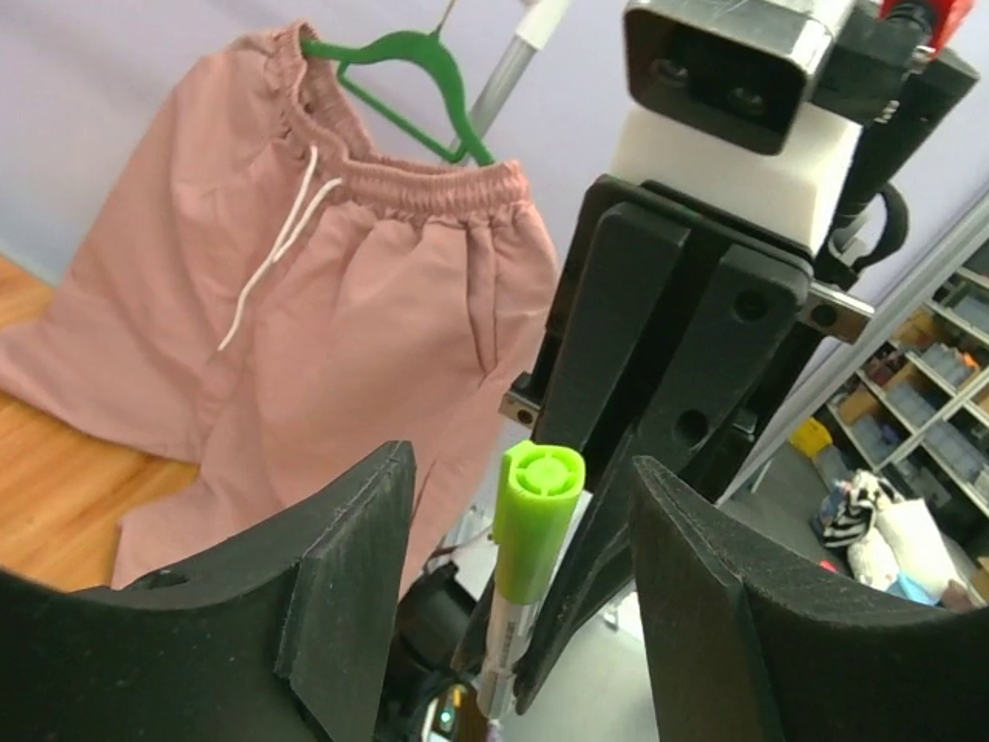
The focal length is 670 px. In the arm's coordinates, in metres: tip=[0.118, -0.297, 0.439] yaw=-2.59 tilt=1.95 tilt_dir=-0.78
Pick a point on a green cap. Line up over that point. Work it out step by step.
Green cap: pixel (543, 472)
Spot straight below the gripper: below the picture
Error right in the picture ≈ -0.008 m
Error up in the picture ≈ -0.040 m, ignoring height (the point only appears above the landing spot because of the viewpoint)
Picture right, in the arm's axes = (cos(yaw), sin(yaw)) = (cos(-2.59), sin(-2.59)) = (-0.852, -0.524)
Picture up, in the arm's axes = (-sin(yaw), cos(yaw)) = (0.524, -0.852)
Move = error right × picture right + error up × picture up = -0.008 × (-0.852, -0.524) + (-0.040) × (0.524, -0.852) = (-0.014, 0.038) m
Target = tip + move = (0.118, -0.297) + (-0.014, 0.038) = (0.104, -0.259) m
Distance to move = √((-0.014)² + 0.038²) = 0.040 m
Lined up before moving (within 0.02 m)? 0.040 ≥ 0.02, so no
